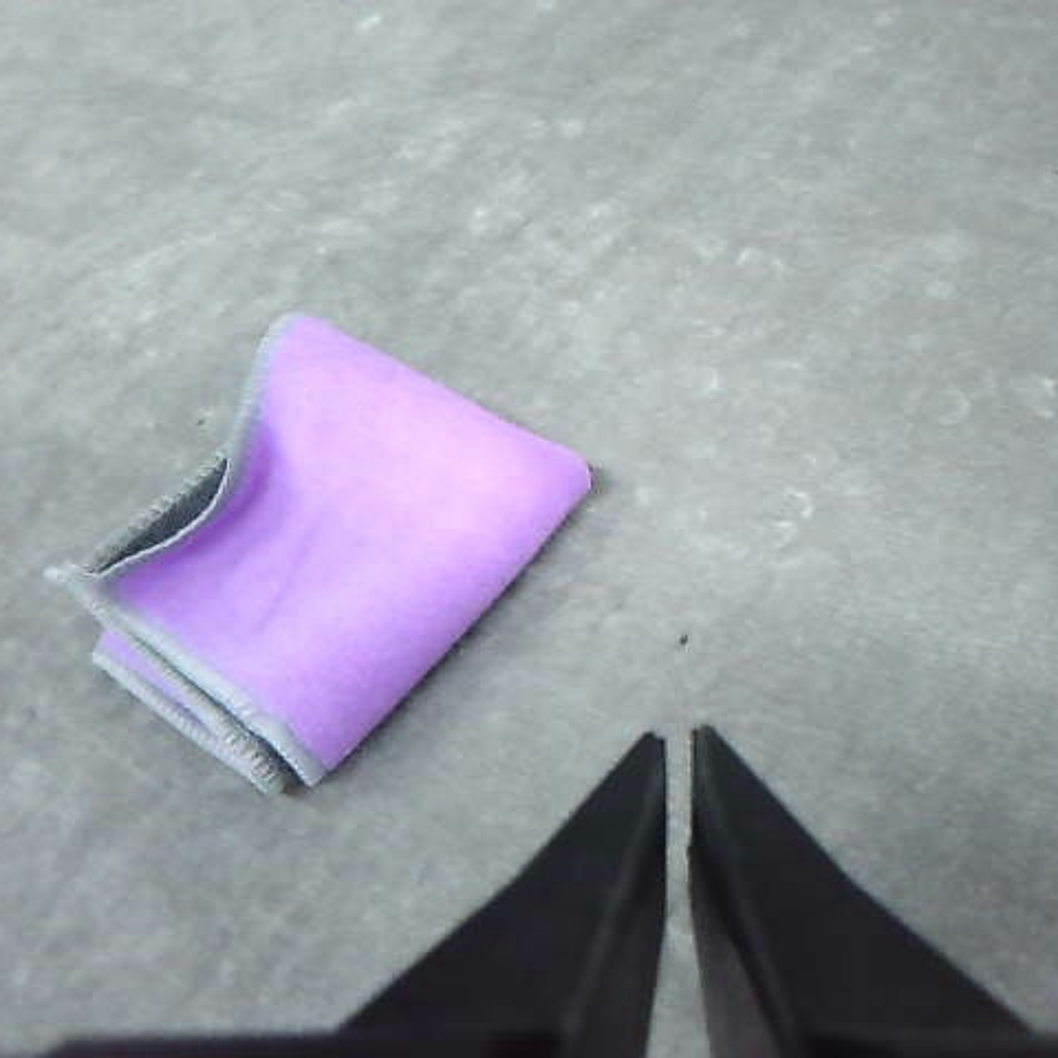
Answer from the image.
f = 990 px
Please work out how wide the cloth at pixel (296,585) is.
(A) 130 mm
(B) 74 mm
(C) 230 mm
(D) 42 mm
A
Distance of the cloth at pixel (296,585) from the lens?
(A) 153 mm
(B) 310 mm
B
